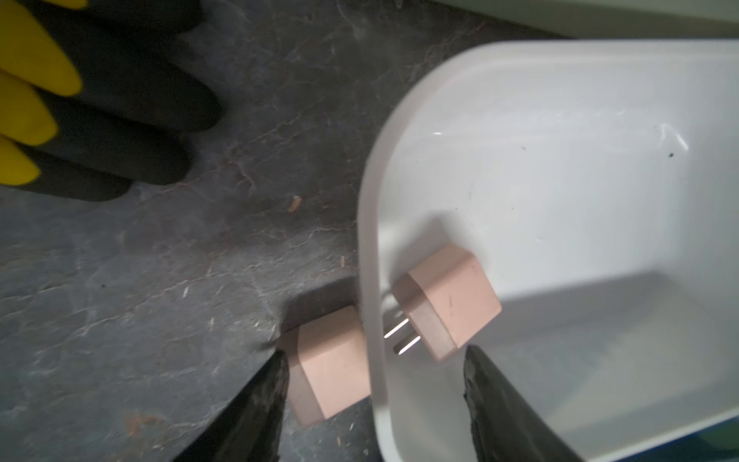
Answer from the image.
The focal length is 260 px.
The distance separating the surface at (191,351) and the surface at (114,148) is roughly four inches.
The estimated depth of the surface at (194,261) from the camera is five inches.
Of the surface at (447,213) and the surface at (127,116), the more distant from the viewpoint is the surface at (447,213).
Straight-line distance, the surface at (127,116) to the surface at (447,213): six inches.
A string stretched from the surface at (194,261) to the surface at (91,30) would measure four inches.
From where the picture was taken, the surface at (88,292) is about five inches away.
